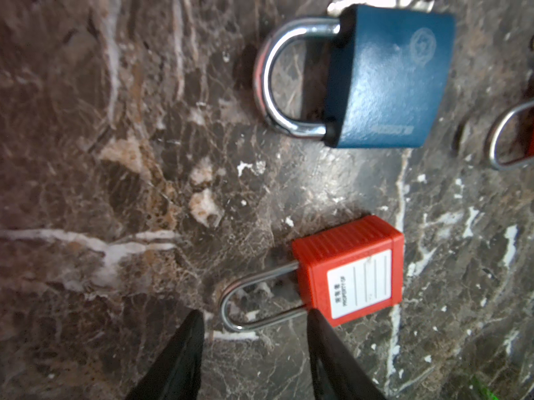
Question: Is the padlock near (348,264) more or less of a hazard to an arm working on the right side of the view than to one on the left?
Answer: more

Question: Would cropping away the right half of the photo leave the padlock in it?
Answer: no

